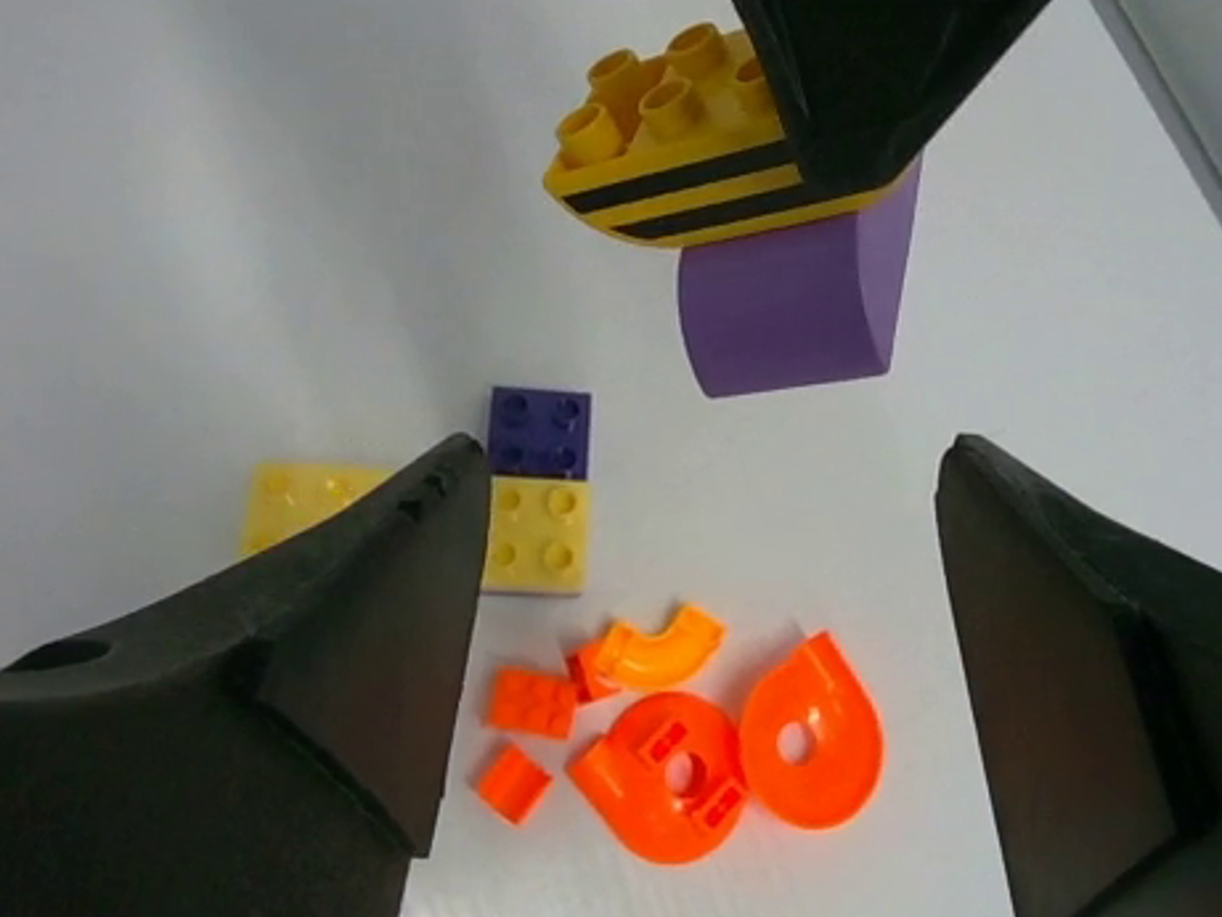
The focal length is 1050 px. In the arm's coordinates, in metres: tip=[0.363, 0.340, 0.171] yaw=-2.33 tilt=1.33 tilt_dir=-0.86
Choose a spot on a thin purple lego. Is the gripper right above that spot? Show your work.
Thin purple lego: at (785, 306)
Going straight down, the gripper lands at: (486, 654)
Offset right in the picture: about 0.009 m
Offset up in the picture: about 0.024 m
Picture right, in the arm's axes = (cos(yaw), sin(yaw)) = (cos(-2.33), sin(-2.33)) = (-0.688, -0.725)
Picture up, in the arm's axes = (-sin(yaw), cos(yaw)) = (0.725, -0.688)
Move = offset right * picture right + offset up * picture up = 0.009 * (-0.688, -0.725) + 0.024 * (0.725, -0.688) = (0.011, -0.023) m
New position = tip + move = (0.363, 0.340) + (0.011, -0.023) = (0.374, 0.317) m
Length of the move = sqrt(0.011^2 + (-0.023)^2) = 0.025 m
Lined up (within 0.02 m)? 0.025 >= 0.02, so no
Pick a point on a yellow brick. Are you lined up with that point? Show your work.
Yellow brick: at (539, 518)
Going straight down, the gripper lands at: (486, 654)
Offset right in the picture: about 0.009 m
Offset up in the picture: about 0.037 m
Picture right, in the arm's axes = (cos(yaw), sin(yaw)) = (cos(-2.33), sin(-2.33)) = (-0.688, -0.725)
Picture up, in the arm's axes = (-sin(yaw), cos(yaw)) = (0.725, -0.688)
Move = offset right * picture right + offset up * picture up = 0.009 * (-0.688, -0.725) + 0.037 * (0.725, -0.688) = (0.021, -0.032) m
New position = tip + move = (0.363, 0.340) + (0.021, -0.032) = (0.384, 0.308) m
Length of the move = sqrt(0.021^2 + (-0.032)^2) = 0.038 m
Lined up (within 0.02 m)? 0.038 >= 0.02, so no
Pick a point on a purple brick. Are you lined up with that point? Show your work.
Purple brick: at (539, 425)
Going straight down, the gripper lands at: (486, 654)
Offset right in the picture: about 0.009 m
Offset up in the picture: about 0.068 m
Picture right, in the arm's axes = (cos(yaw), sin(yaw)) = (cos(-2.33), sin(-2.33)) = (-0.688, -0.725)
Picture up, in the arm's axes = (-sin(yaw), cos(yaw)) = (0.725, -0.688)
Move = offset right * picture right + offset up * picture up = 0.009 * (-0.688, -0.725) + 0.068 * (0.725, -0.688) = (0.043, -0.053) m
New position = tip + move = (0.363, 0.340) + (0.043, -0.053) = (0.406, 0.287) m
Length of the move = sqrt(0.043^2 + (-0.053)^2) = 0.068 m
Lined up (within 0.02 m)? 0.068 >= 0.02, so no
